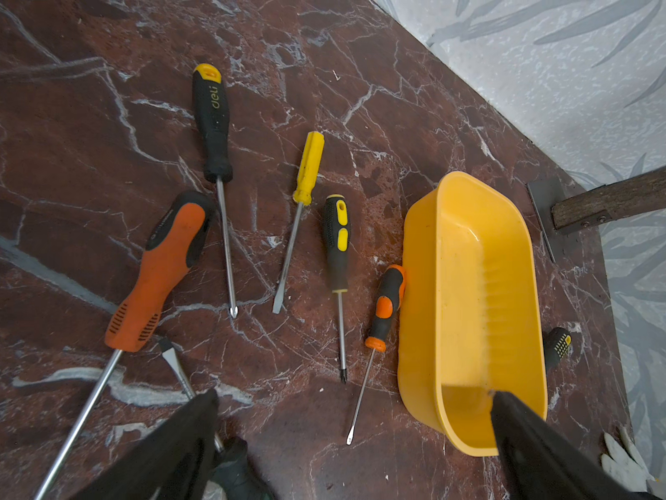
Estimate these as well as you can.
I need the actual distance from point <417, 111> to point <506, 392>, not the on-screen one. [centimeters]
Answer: 37.4
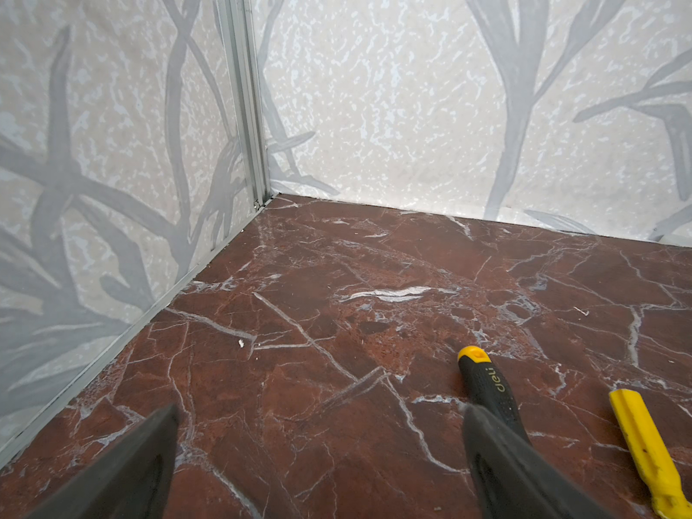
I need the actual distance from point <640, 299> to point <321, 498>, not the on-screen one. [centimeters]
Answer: 35.7
